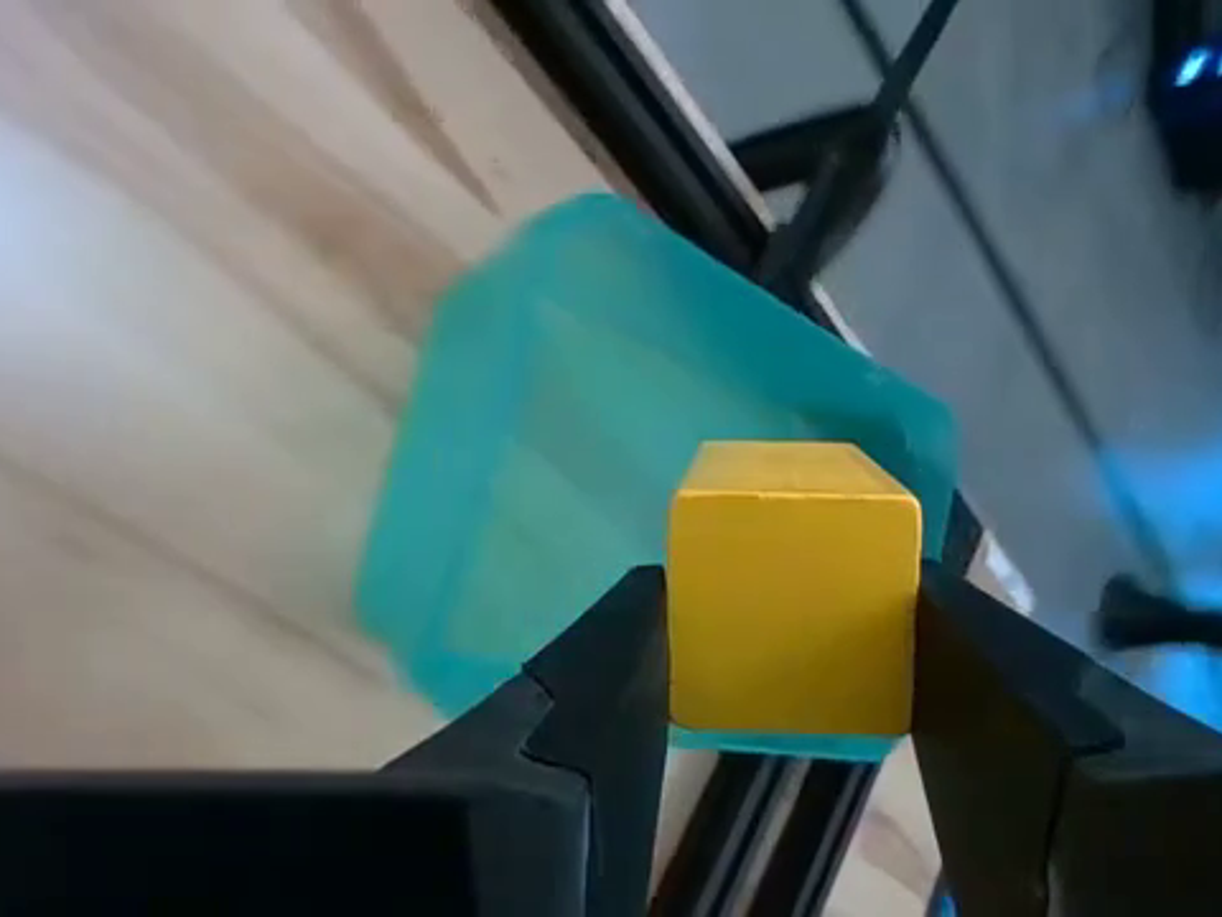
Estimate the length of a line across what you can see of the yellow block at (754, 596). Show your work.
Actual size ≈ 2.8 cm
Edge pixels: (668, 591), (914, 606)
Size in the image = √((914 − 668)² + (606 − 591)²) = 246 px
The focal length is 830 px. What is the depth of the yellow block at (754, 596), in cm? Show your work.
Depth = focal length × actual size / size in the image = 830 × 2.8 / 246 = 9.4 cm
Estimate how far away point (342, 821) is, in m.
0.035
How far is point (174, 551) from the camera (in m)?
0.195
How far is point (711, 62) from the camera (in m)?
1.335
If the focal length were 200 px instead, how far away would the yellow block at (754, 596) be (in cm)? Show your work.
Depth = focal length × actual size / size in the image = 200 × 2.8 / 246 = 2.3 cm
